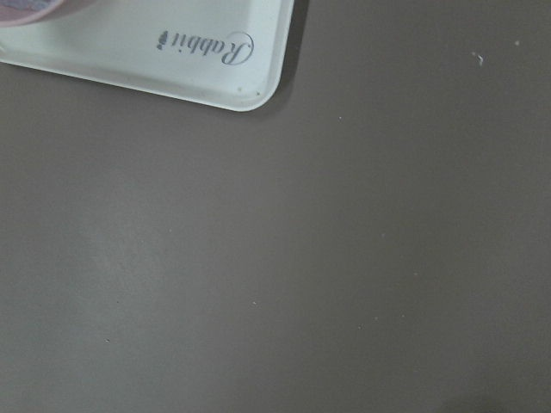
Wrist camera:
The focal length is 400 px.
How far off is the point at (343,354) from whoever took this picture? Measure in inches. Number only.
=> 16.1
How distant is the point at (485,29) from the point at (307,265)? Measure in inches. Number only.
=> 9.5
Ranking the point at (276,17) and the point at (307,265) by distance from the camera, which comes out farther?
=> point at (307,265)
